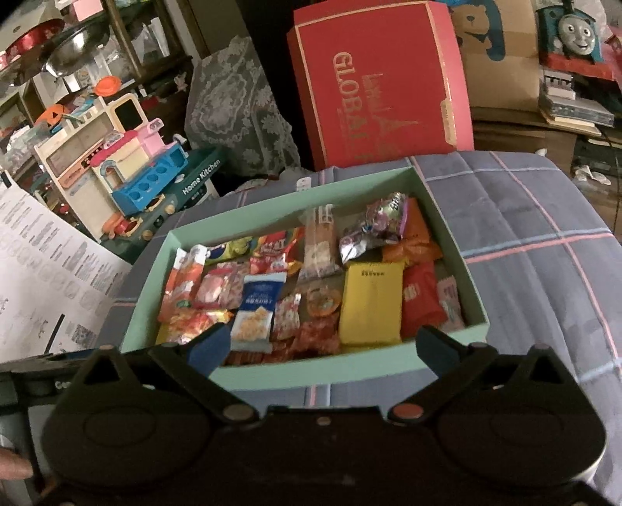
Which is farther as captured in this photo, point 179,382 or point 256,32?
point 256,32

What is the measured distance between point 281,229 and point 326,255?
12.1 centimetres

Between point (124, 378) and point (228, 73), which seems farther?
point (228, 73)

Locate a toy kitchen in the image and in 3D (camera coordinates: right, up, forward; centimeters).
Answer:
[131, 171], at (-62.2, 28.1, 76.7)

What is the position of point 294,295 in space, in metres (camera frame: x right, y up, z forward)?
(-0.030, -0.041, 0.307)

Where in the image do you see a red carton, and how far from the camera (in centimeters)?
[383,83], 47.4 centimeters

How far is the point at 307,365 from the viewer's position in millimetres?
217

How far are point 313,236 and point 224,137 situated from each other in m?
0.825

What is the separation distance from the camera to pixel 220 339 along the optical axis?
0.367 ft

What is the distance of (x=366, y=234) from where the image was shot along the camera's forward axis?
0.300 m

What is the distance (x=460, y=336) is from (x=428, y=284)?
7.4 centimetres

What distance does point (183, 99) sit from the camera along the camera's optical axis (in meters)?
1.027

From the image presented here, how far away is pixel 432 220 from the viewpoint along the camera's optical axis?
314mm

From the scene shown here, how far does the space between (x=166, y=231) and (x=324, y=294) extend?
421 millimetres

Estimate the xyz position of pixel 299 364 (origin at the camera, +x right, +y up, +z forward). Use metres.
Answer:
(-0.018, -0.084, 0.215)

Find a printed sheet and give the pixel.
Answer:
(46,272)

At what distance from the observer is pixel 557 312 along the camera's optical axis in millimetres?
217

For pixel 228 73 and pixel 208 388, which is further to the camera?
pixel 228 73

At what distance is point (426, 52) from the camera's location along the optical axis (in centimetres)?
41.6

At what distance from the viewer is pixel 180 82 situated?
1.011 metres
